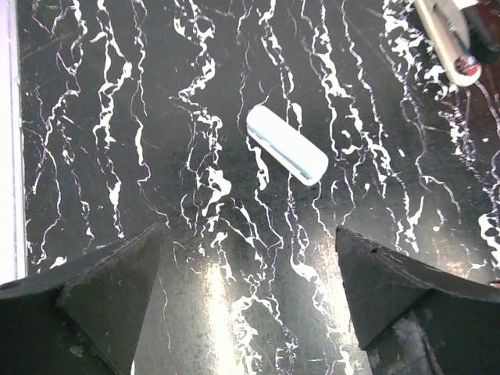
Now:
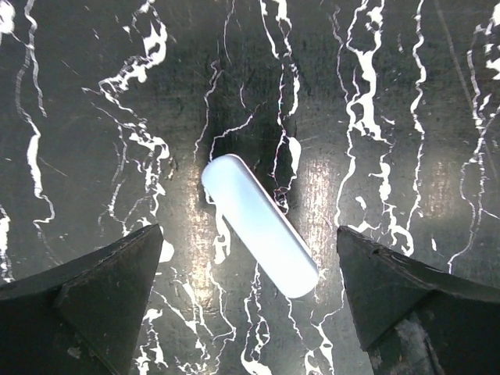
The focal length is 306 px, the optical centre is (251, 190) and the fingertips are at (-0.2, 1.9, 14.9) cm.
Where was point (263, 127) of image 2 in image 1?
[276, 100]
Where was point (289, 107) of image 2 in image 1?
[289, 88]
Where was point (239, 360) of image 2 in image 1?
[289, 265]
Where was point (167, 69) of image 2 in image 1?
[216, 80]
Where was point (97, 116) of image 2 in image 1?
[177, 110]
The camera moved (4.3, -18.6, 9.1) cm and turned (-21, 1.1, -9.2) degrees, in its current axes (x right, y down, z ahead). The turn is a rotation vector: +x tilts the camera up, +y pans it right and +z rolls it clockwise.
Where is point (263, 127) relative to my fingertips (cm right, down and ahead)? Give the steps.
Match in image 1: (276, 100)
Lens distortion: small
Corrected for the turn = (276, 100) rotated by (21, -1.1, 9.2) degrees = (302, -37)
Parallax in y = -37 - 127 = -164 px
Pixels from centre = -37 - 190 = -227 px
Depth = (focal length × move down - pixels from centre × move ahead) / parallax = (306 × (-18.6) - (-227) × 9.1) / (-164) = (-5691.6 - (-2065.7)) / (-164) = -3625.9 / (-164) = 22.1 cm
Right of the camera = (x - centre x) × depth / focal length = (263 - 251) × 22.1 / 306 = 0.9 cm
Down from the camera = (y - centre y) × depth / focal length = (127 - 190) × 22.1 / 306 = -4.6 cm
From the fingertips = (right, down, depth) - fingertips = (0.9, -4.6, 22.1) - (-0.2, 1.9, 14.9) = (1.1, -6.5, 7.2) cm
Between the fingers? no
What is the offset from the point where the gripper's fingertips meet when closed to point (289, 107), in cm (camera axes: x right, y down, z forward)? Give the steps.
Match in image 1: (289, 88)
Lens distortion: small
Corrected for the turn = (289, 88) rotated by (21, -1.1, 9.2) degrees = (320, -51)
Parallax in y = -51 - 107 = -158 px
Pixels from centre = -51 - 190 = -241 px
Depth = (focal length × move down - pixels from centre × move ahead) / parallax = (306 × (-18.6) - (-241) × 9.1) / (-158) = (-5691.6 - (-2193.1)) / (-158) = -3498.5 / (-158) = 22.1 cm
Right of the camera = (x - centre x) × depth / focal length = (289 - 251) × 22.1 / 306 = 2.7 cm
Down from the camera = (y - centre y) × depth / focal length = (107 - 190) × 22.1 / 306 = -6.0 cm
From the fingertips = (right, down, depth) - fingertips = (2.7, -6.0, 22.1) - (-0.2, 1.9, 14.9) = (2.9, -7.9, 7.2) cm
Between the fingers? no
